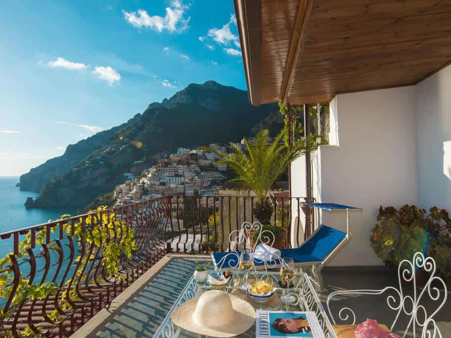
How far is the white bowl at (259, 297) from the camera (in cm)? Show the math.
Edges: (247, 292), (274, 293)
Real span ≈ 20.6 cm
Apparent span = √((274 − 247)² + (293 − 292)²) = 27 px
Focal length ≈ 290 px
Depth = focal length × real span / apparent span = 290 × 20.6 / 27 = 221.3 cm
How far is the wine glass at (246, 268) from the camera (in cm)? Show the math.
Edges: (246, 252), (246, 288)
Real span ≈ 35.0 cm
Apparent span = 288 − 252 = 36 px
Depth = focal length × real span / apparent span = 290 × 35.0 / 36 = 281.9 cm
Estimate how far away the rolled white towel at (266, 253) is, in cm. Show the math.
Edges: (252, 253), (280, 253)
Real span ≈ 37.0 cm
Apparent span = 280 − 252 = 28 px
Depth = focal length × real span / apparent span = 290 × 37.0 / 28 = 383.2 cm
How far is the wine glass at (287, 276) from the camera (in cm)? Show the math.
Edges: (287, 258), (287, 293)
Real span ≈ 29.7 cm
Apparent span = 293 − 258 = 35 px
Depth = focal length × real span / apparent span = 290 × 29.7 / 35 = 246.1 cm
